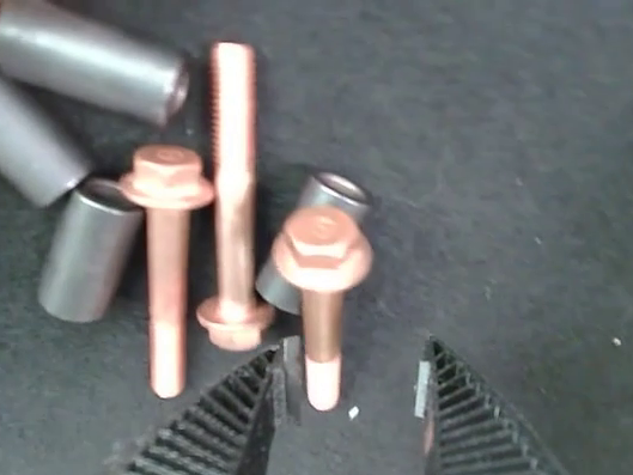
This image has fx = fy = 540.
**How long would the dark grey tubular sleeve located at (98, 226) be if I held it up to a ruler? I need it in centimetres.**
3.7 centimetres

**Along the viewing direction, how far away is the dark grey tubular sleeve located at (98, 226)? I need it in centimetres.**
12.6 centimetres

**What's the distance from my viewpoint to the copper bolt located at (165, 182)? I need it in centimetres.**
12.0 centimetres

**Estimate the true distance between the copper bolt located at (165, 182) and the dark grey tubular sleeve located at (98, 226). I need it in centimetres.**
2.1 centimetres

